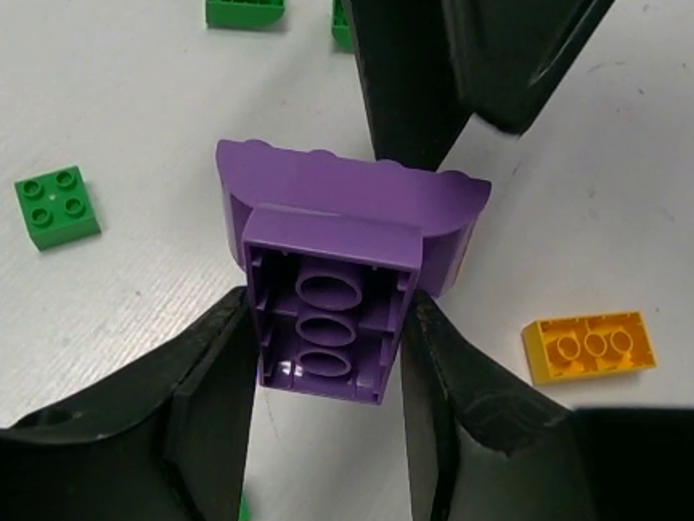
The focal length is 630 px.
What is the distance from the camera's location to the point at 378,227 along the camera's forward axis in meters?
0.13

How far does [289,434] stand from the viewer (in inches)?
12.33

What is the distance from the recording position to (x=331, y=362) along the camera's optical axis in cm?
15.2

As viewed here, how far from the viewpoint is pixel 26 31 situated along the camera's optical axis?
0.37 m

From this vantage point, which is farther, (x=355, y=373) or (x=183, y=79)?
(x=183, y=79)

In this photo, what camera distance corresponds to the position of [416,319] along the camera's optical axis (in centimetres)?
12.2

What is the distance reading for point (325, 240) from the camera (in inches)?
4.73

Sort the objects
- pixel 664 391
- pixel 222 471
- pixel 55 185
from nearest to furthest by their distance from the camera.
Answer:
1. pixel 222 471
2. pixel 55 185
3. pixel 664 391

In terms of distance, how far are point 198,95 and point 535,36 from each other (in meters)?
0.30

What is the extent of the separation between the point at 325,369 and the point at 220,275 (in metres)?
0.20

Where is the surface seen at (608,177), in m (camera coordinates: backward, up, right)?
(-0.406, 0.054, 0.170)

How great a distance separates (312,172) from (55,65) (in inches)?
11.50

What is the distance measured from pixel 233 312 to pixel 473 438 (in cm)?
7.2

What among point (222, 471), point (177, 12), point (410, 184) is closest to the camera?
point (222, 471)

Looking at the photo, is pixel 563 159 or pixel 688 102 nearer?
pixel 563 159

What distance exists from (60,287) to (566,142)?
0.32 m

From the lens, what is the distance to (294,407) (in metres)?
0.32

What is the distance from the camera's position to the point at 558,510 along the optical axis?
0.04m

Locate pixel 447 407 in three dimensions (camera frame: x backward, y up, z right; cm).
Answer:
(-8.1, -1.9, 1.3)

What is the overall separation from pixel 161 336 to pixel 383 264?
0.23 metres

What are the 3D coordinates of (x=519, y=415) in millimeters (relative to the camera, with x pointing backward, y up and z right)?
(-76, -19, 21)

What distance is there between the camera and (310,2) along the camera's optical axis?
413 millimetres

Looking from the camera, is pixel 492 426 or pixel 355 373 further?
pixel 355 373
